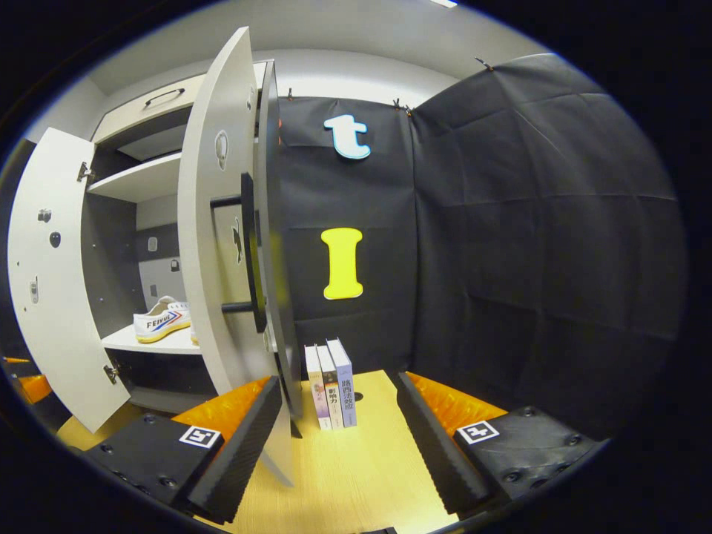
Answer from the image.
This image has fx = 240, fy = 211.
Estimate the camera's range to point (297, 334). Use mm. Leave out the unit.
798
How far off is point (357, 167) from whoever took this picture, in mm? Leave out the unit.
884
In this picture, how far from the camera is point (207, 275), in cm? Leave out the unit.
14.8
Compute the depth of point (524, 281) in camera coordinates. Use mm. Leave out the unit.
569
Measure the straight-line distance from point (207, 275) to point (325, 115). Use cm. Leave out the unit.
103.8
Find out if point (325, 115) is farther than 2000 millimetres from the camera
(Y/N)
N
